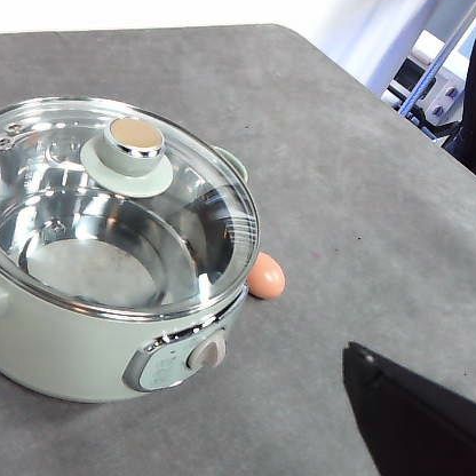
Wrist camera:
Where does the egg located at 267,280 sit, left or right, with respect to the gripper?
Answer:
I'd say right.
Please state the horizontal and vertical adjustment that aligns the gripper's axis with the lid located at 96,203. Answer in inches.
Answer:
The sideways and vertical offset from the gripper's axis to the lid located at 96,203 is 2.8 inches to the left and 2.1 inches down.
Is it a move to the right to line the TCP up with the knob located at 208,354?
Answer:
yes
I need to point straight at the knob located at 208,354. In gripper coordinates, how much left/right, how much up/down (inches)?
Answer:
It's 1.1 inches to the right and 4.9 inches down.
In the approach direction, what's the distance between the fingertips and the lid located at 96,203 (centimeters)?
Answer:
Something like 37.3 centimeters.
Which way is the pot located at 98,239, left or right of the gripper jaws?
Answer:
Left for the pot located at 98,239.
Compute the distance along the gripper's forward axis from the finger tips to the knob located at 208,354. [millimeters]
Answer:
The knob located at 208,354 is 212 millimeters ahead.
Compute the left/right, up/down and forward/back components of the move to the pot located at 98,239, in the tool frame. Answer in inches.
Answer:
Measured from the fingertips in the tool frame, the pot located at 98,239 lies 2.8 inches to the left, 3.7 inches down and 15.1 inches forward.
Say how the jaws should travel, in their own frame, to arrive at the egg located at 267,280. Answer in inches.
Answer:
The TCP reaches the egg located at 267,280 after a tool-frame translation of 4.1 inches to the right, 5.7 inches down and 15.5 inches forward.
